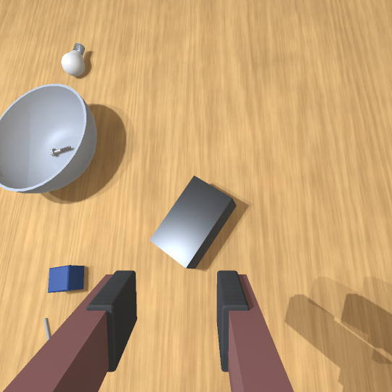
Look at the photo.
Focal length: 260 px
How far back from the lens is the point at (175,19) (cm)?
35.9
How far apart, point to point, are the bulb at (74,61) and the bowl at (39,134) (cm)?
11.1
how far is the cube at (66,278) from the point at (353,311) in real life
(Unit: cm)
26.3
How far is the bolt at (56,151) from me, looking through this camera (cm)?
33.4
How much distance lies between the block at (193,223) and the bolt at (56,151), point to point (cm)?
21.8
how far is the point at (144,181) from the point at (126,45) in real life
(Unit: cm)
21.7
